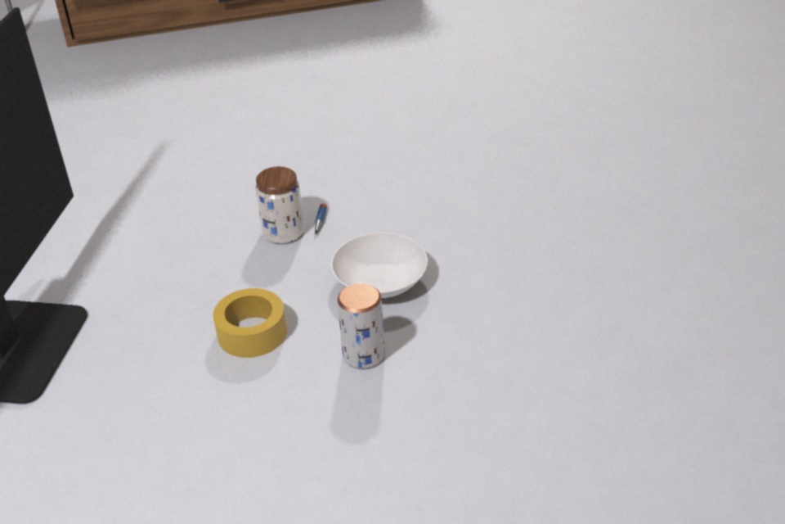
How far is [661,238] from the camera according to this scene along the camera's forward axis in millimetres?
1753

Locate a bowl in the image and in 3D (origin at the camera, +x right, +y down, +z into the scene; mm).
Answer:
[380,262], at (-21, 1, 1722)

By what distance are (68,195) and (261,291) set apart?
1.320 ft

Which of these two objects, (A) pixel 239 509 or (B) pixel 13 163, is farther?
(B) pixel 13 163

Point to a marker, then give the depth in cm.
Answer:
(320,216), 181.8 cm

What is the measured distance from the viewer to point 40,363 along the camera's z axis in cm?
155.0

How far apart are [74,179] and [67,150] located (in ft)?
0.39

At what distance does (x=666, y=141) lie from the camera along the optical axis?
200.0 centimetres

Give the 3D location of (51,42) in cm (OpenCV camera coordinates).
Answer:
(-84.6, -54.5, 246.3)

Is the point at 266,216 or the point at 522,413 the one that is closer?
the point at 522,413

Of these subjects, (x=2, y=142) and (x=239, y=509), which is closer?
(x=239, y=509)

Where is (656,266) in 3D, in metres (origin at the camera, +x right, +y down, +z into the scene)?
(0.450, 0.008, 1.693)

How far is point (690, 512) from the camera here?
1.30m

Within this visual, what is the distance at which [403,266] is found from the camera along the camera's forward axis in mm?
1706

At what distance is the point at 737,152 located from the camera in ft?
6.42

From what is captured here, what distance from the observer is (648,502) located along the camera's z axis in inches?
51.70

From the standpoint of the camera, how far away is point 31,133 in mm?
1583

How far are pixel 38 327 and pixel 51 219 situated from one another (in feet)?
0.61

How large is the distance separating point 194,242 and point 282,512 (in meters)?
0.64
